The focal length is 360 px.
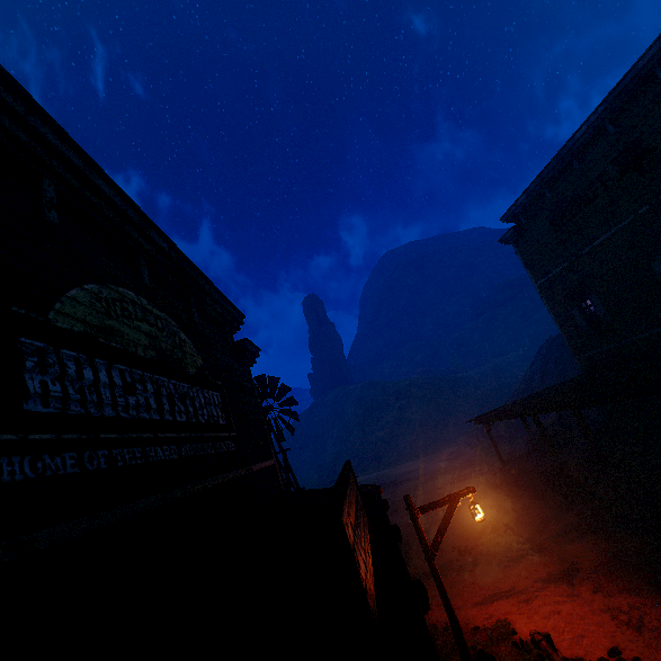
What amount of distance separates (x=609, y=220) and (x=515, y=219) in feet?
15.9

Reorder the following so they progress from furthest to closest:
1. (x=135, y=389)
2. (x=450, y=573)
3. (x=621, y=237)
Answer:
(x=621, y=237)
(x=450, y=573)
(x=135, y=389)

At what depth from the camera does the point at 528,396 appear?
1842 cm

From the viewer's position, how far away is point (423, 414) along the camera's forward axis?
50042 millimetres

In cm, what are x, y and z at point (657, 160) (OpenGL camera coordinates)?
(1073, 558, -1225)

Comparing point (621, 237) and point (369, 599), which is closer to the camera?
point (369, 599)

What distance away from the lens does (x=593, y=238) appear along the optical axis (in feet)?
49.3

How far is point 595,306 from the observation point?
15756mm

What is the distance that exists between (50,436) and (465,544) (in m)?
14.8

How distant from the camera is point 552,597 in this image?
28.5 ft

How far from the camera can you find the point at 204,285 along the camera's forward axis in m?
7.23

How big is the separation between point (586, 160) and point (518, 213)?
3.96 meters

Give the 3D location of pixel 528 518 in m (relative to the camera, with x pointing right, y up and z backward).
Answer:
(7.58, -7.23, -13.92)

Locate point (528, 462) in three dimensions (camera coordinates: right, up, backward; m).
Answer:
(10.03, -6.70, -18.45)

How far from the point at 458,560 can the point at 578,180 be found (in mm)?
15277

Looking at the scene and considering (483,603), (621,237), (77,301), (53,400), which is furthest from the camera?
(621,237)

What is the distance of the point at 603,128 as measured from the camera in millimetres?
13574

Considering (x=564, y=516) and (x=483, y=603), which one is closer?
(x=483, y=603)

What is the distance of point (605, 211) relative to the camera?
1432 centimetres

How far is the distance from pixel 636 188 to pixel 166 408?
54.2 feet

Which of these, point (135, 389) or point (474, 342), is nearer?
point (135, 389)

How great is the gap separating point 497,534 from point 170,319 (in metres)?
14.0

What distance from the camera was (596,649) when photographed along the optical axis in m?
6.77
